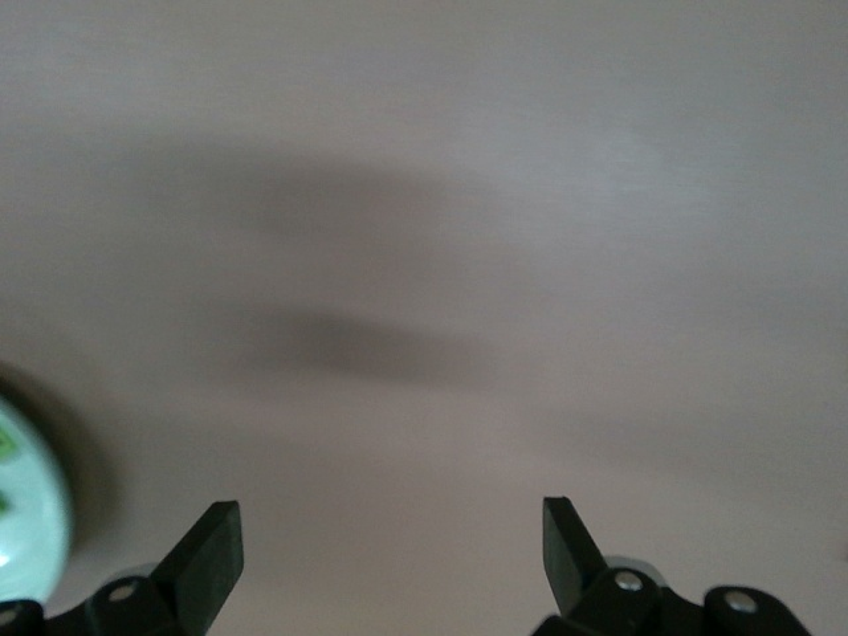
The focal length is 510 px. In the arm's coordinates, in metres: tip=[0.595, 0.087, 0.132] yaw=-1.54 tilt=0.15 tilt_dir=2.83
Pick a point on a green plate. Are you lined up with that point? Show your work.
Green plate: at (20, 518)
Spot straight below the gripper: (417, 363)
Gap right in the picture ≈ -0.253 m
Gap up in the picture ≈ -0.102 m
Picture right, in the arm's axes = (cos(yaw), sin(yaw)) = (cos(-1.54), sin(-1.54)) = (0.031, -1.000)
Picture up, in the arm's axes = (-sin(yaw), cos(yaw)) = (1.000, 0.031)
Move = gap right × picture right + gap up × picture up = -0.253 × (0.031, -1.000) + (-0.102) × (1.000, 0.031) = (-0.110, 0.250) m
Target = tip + move = (0.595, 0.087) + (-0.110, 0.250) = (0.485, 0.337) m
Distance to move = √((-0.110)² + 0.250²) = 0.273 m
Lined up (within 0.02 m)? 0.273 ≥ 0.02, so no
